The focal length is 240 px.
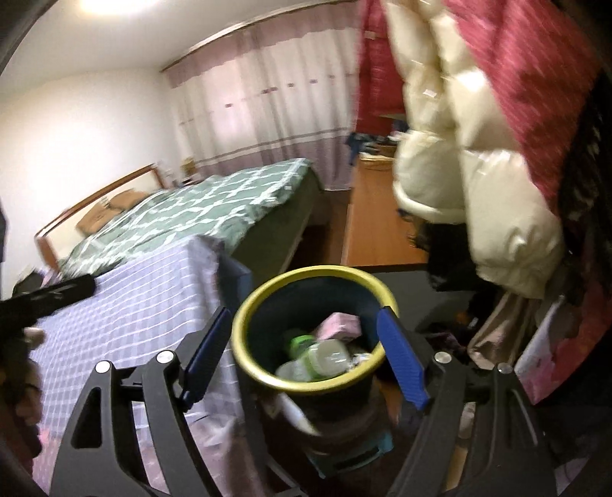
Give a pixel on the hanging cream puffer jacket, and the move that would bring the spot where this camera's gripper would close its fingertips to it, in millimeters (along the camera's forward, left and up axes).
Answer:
[477,184], offset (31, -153, 95)

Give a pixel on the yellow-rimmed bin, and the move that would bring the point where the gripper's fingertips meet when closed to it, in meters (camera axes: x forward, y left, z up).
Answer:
(244, 343), offset (0.170, 0.083, -0.093)

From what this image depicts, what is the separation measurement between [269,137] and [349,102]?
108.6cm

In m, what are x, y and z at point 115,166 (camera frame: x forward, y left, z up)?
(2.005, 2.249, 1.003)

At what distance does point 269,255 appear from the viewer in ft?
3.879

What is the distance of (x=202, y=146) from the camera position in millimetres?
2919

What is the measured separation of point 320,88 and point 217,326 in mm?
2911

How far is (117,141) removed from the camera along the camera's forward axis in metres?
1.963

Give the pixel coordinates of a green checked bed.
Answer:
(215, 205)

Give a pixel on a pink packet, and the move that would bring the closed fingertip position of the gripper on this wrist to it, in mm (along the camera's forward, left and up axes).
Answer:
[341, 324], offset (247, -62, -88)

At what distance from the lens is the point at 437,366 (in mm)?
65

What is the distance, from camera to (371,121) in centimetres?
48.9

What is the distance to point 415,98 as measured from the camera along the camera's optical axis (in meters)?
0.221

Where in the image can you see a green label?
(317, 359)

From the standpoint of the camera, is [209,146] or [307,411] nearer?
[307,411]

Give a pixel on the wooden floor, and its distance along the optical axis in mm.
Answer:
(326,235), 2080 mm

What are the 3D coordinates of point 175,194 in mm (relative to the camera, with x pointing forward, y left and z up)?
(2194, 1363, 596)

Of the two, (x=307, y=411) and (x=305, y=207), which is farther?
(x=305, y=207)

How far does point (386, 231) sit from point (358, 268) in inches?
7.72

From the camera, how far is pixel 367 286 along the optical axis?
358 millimetres

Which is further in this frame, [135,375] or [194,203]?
[194,203]

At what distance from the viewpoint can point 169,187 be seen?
9.406 feet

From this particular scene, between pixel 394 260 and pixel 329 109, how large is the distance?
8.070 feet
